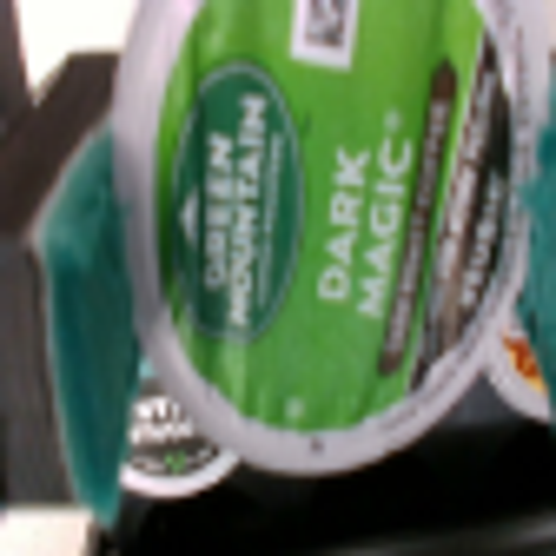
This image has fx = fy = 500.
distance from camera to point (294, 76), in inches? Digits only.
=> 3.0
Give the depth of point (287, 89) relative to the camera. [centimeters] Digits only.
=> 7.8
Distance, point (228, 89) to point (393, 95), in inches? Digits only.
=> 1.1
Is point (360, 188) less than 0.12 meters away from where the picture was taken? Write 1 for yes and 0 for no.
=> 1
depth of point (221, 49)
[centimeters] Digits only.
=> 7.4
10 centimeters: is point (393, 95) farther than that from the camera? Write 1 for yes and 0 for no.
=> 0
